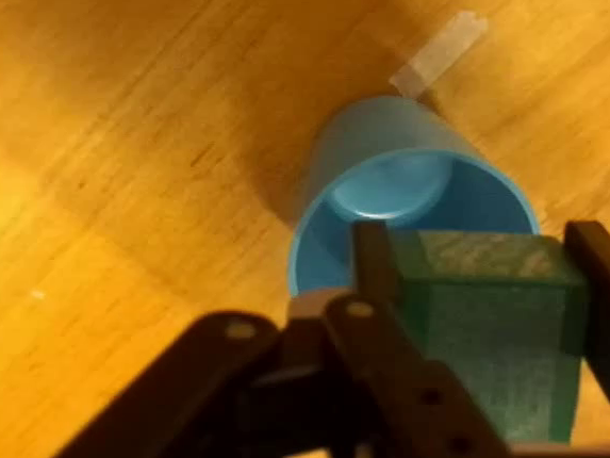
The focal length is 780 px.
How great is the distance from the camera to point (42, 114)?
0.980 feet

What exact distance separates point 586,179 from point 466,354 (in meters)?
0.18

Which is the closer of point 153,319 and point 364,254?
point 364,254

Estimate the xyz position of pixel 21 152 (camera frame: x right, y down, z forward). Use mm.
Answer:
(-108, -29, 305)

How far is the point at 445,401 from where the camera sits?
0.10m

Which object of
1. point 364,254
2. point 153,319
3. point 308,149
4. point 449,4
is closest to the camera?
point 364,254

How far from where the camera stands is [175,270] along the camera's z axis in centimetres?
32.7

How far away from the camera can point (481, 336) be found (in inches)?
5.99

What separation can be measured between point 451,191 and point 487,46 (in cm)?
5.5

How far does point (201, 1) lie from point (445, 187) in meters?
0.11

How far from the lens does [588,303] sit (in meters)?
0.15

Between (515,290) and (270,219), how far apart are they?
177 millimetres

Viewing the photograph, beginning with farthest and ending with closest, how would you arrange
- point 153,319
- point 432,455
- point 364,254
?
point 153,319 > point 364,254 > point 432,455

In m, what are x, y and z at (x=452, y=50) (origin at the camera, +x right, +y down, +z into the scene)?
(0.055, -0.066, 0.287)

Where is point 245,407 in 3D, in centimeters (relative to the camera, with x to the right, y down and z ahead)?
(-0.8, 2.5, 11.2)

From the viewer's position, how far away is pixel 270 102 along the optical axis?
0.970 feet

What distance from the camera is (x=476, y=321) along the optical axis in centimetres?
15.1

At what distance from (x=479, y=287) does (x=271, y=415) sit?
0.177ft

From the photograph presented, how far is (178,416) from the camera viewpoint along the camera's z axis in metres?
0.10

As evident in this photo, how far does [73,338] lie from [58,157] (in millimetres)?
82

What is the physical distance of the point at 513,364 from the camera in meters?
0.15

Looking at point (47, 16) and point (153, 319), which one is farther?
point (153, 319)

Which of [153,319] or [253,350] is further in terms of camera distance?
[153,319]
